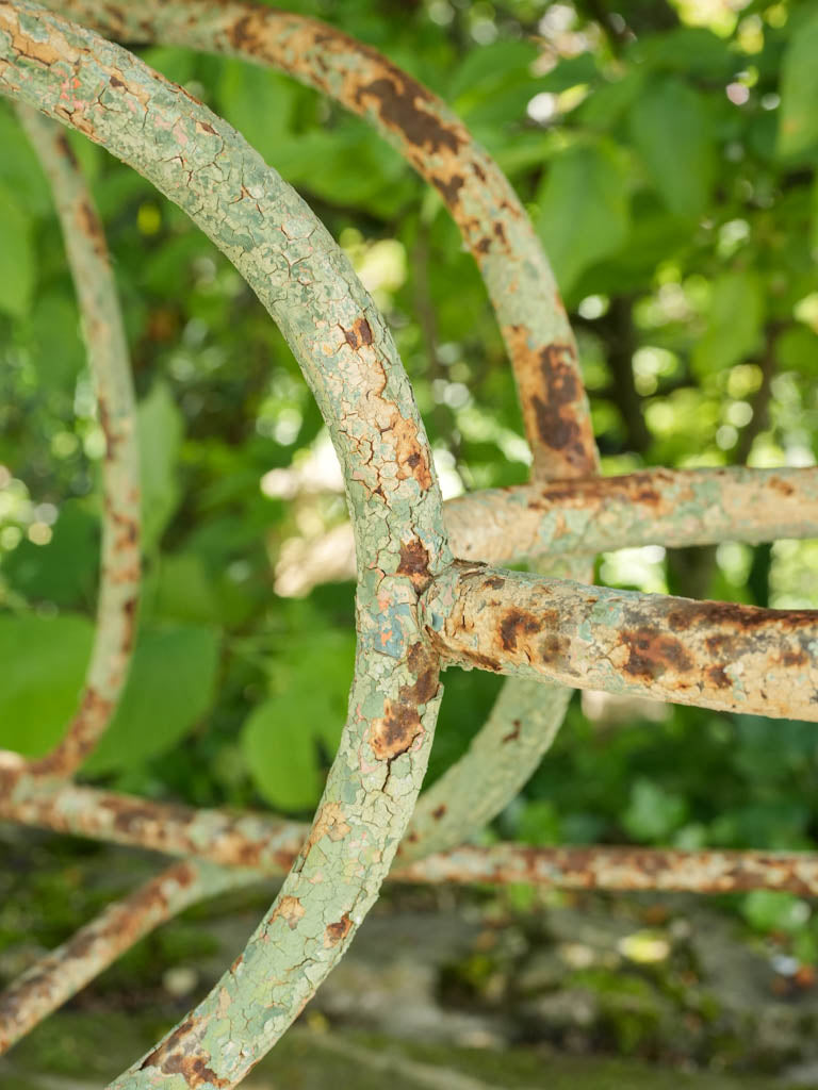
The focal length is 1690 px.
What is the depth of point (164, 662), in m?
0.872
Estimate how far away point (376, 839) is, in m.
0.441
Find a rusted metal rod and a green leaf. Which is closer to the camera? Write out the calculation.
Rusted metal rod: pixel (116, 449), depth ~ 66.4 cm
Green leaf: pixel (300, 717), depth ~ 89.5 cm
Depths: 66.4 < 89.5
Closer: rusted metal rod
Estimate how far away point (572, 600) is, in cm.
41.4
